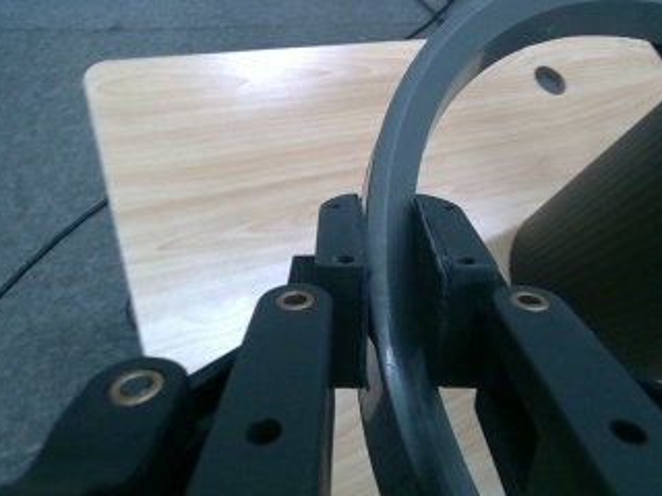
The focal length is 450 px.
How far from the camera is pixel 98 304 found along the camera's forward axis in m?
0.94

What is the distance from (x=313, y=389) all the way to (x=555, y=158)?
55.8 centimetres

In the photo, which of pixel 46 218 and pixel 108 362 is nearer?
pixel 108 362

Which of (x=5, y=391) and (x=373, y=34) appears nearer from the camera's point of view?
(x=5, y=391)

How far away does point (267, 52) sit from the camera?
49.1cm

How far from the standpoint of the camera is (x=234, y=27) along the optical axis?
1.33 metres

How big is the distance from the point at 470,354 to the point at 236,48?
1388 millimetres

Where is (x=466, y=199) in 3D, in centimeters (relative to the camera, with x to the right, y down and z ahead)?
(14.5, -5.2, 47.0)

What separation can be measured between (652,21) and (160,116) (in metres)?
0.39

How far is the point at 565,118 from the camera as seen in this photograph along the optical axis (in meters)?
0.56

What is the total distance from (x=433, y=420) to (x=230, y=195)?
0.35m

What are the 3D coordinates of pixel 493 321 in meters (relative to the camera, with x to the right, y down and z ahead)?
(0.028, 0.012, 0.075)

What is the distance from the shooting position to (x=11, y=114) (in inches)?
42.20

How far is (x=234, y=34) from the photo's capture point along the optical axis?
52.08 inches

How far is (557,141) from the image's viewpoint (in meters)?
0.54

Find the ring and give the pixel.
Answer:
(400,197)

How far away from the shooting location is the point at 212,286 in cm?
37.6

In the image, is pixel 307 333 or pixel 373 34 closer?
pixel 307 333
